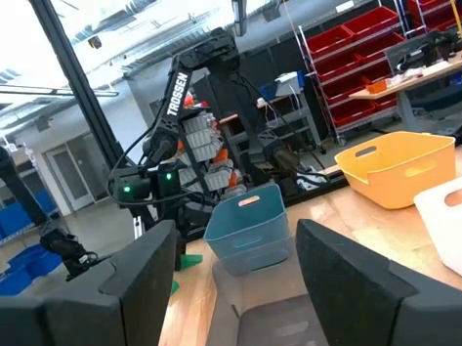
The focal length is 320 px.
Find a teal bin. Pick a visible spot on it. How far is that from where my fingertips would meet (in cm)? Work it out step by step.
Where the fingertips would meet: at (235, 231), depth ~ 10.9 cm
Teal bin: at (251, 230), depth ~ 47.5 cm
Ahead = object depth - fingertip depth = 47.5 - 10.9 = 36.6 cm
Right of the fingertips ~ 5.9 cm
Down from the fingertips ~ 6.0 cm
Distance = sqrt(ahead**2 + right**2 + down**2) = sqrt(36.6**2 + 5.9**2 + 6.0**2) = 37.6 cm
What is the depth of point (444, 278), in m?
0.334
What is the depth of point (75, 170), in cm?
471.4
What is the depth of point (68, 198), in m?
4.703
